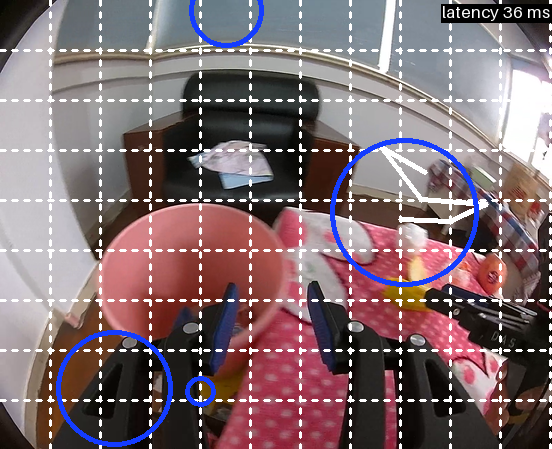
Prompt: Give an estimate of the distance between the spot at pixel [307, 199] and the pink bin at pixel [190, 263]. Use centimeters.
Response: Around 58.3 centimetres.

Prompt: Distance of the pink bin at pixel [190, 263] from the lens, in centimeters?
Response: Looks like 32.8 centimetres.

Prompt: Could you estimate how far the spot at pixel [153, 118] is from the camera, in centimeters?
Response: It's about 120.3 centimetres away.

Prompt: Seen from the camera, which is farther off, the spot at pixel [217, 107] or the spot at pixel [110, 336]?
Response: Probably the spot at pixel [217, 107].

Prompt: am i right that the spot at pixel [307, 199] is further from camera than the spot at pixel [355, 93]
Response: No.

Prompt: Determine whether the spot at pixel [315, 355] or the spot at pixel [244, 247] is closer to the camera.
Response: The spot at pixel [315, 355], by the look of it.

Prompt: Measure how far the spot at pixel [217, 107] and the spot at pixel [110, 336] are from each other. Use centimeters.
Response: Approximately 121.9 centimetres.

